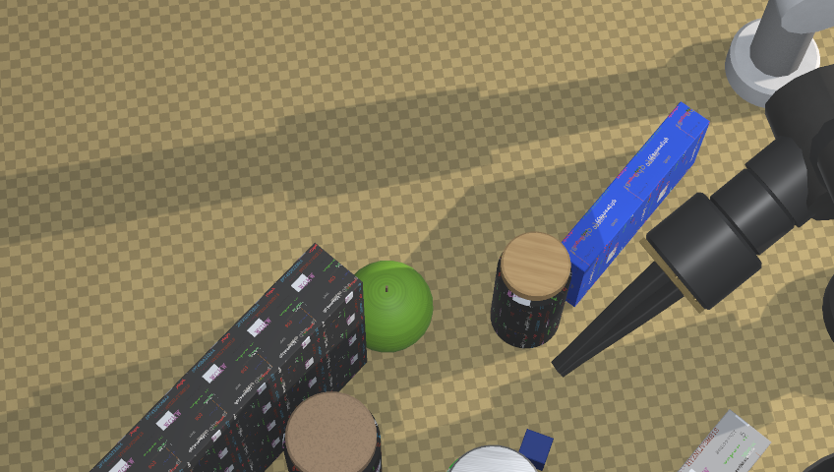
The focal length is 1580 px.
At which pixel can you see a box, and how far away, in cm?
(632,198), 143.8 cm

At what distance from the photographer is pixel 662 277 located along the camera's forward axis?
1.323 meters

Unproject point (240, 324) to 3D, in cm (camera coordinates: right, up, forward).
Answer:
(-14.1, -7.1, 126.6)

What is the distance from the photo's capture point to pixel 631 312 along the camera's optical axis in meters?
1.349

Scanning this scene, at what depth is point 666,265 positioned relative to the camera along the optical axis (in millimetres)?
1323

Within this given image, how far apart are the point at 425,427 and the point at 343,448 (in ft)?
0.566

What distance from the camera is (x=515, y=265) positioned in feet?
4.465

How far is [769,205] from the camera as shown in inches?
51.01

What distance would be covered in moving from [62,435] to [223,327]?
175mm

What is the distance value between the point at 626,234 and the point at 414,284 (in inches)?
8.30

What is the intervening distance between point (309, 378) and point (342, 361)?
0.060 metres

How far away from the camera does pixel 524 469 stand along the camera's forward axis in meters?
1.278

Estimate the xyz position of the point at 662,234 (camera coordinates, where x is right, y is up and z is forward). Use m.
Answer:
(0.204, 0.001, 1.315)

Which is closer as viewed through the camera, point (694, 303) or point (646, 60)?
point (694, 303)

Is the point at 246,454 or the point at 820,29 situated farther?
the point at 820,29

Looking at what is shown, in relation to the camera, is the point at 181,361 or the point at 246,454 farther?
the point at 181,361

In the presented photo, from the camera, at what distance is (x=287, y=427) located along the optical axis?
50.85 inches

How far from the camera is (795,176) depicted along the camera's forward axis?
4.231ft
